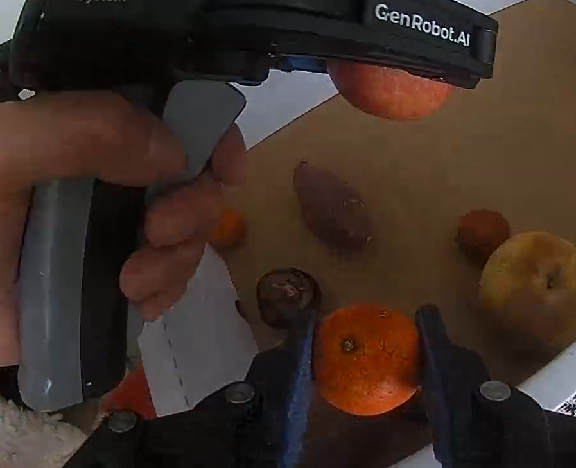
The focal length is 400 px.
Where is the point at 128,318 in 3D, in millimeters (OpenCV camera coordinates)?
(-49, 26, 112)

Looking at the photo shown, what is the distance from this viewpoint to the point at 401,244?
24.9cm

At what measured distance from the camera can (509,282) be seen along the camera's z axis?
156 mm

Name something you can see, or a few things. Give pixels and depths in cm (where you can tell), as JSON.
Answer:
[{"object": "brown sweet potato", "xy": [331, 208], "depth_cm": 25.3}, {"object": "dark round fruit", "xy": [288, 289], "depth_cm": 23.8}, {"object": "small reddish fruit", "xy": [482, 231], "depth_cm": 19.9}, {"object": "yellow apple", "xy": [542, 286], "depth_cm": 14.8}, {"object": "small orange fruit", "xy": [228, 228]}]

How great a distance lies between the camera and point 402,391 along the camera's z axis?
0.10 meters

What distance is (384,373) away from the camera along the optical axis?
0.10 meters

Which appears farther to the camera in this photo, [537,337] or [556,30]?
[556,30]

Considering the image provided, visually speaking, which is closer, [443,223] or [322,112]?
[443,223]

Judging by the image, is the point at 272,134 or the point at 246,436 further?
the point at 272,134

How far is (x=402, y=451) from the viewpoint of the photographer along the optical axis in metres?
0.19

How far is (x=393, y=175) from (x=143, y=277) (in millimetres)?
212

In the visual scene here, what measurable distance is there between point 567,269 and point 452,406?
0.12 m

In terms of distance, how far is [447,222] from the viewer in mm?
241

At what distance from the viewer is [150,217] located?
0.346 feet

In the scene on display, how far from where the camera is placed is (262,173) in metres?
0.33

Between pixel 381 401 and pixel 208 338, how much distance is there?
0.12 meters

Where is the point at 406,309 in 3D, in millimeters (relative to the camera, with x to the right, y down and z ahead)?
(70, 45, 225)

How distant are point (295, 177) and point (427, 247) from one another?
4.33 inches
